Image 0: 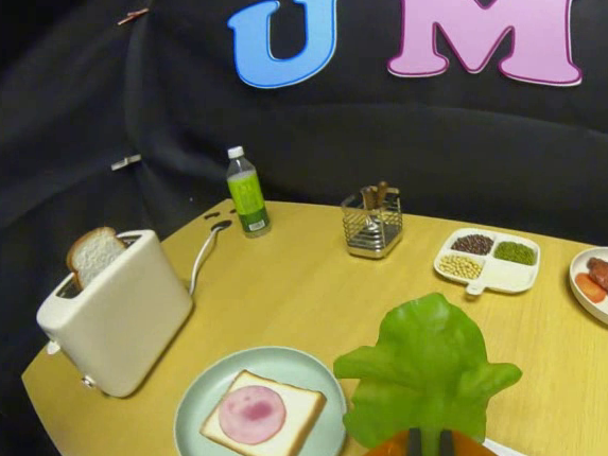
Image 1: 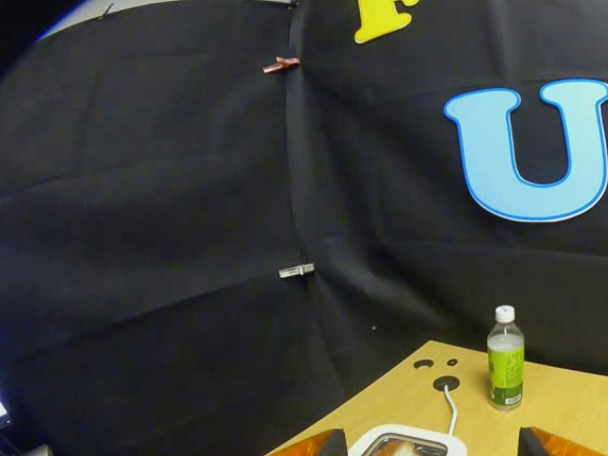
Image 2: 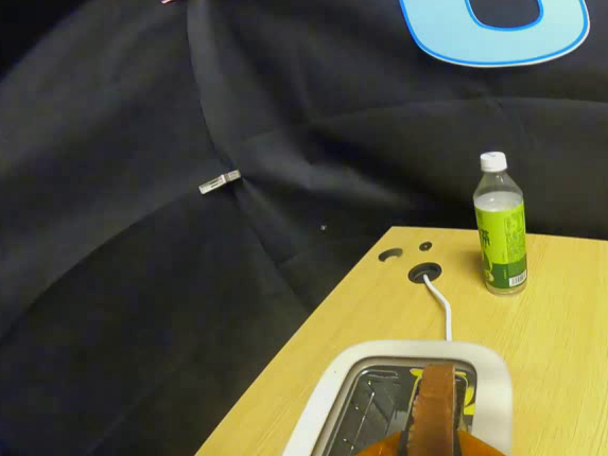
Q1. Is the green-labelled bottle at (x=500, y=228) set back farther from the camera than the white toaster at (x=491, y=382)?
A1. Yep.

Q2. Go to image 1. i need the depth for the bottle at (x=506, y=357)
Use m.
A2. Looks like 0.425 meters.

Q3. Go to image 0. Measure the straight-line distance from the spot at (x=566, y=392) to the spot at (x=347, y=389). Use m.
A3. Approximately 0.242 meters.

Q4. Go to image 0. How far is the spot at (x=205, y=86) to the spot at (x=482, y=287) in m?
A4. Just about 0.899 meters.

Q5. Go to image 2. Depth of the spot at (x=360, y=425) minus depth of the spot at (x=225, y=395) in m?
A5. Approximately -0.537 meters.

